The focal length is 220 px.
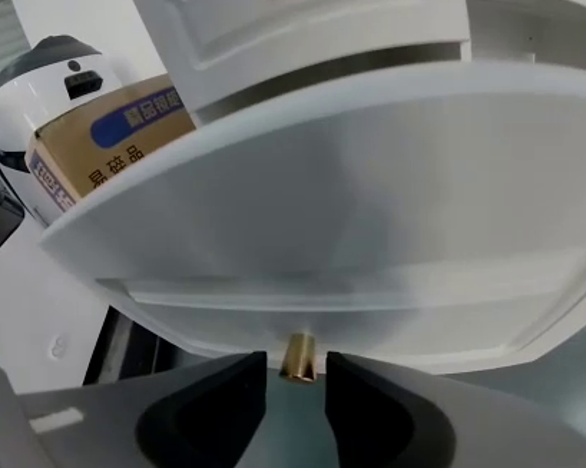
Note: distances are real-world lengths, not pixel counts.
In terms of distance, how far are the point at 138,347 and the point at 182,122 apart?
647 millimetres

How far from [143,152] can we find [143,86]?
185 mm

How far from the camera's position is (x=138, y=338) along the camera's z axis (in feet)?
1.606

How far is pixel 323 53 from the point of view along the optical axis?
0.681 feet

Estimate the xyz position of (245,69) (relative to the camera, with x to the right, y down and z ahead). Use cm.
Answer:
(-6.0, -20.6, 23.5)

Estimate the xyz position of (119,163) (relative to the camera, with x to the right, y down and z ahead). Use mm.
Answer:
(-384, -160, 402)

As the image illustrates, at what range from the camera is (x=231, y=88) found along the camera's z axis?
0.253 m

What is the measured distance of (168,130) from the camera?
1.711 ft

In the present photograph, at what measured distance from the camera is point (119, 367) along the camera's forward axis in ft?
1.332

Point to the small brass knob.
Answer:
(298,357)

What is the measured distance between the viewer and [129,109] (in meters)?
0.411

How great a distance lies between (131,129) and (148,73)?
56.4 cm

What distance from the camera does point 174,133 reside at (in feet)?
1.774

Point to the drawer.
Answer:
(421, 216)

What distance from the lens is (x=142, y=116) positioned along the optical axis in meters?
0.447
